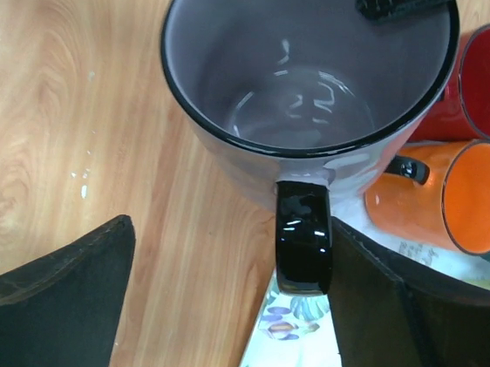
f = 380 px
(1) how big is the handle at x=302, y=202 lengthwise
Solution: 0.032 meters
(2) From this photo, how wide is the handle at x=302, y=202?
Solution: 0.015 meters
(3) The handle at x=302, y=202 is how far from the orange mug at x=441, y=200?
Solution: 0.206 meters
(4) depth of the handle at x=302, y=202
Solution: 0.104 meters
